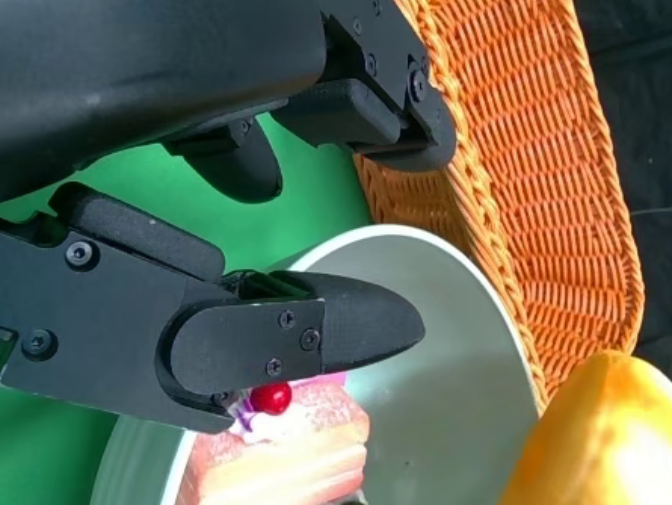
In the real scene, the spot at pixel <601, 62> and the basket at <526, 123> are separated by 49 cm, point to point.
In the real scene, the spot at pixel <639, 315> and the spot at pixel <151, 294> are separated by 40 cm, point to point.
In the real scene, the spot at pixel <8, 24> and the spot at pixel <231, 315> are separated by 6 cm, point to point.
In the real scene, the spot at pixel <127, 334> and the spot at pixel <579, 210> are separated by 38 cm, point to point.
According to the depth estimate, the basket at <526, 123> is 41 cm from the camera.
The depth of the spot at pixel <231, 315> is 11 cm.
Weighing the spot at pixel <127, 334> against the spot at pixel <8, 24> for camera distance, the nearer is the spot at pixel <8, 24>.
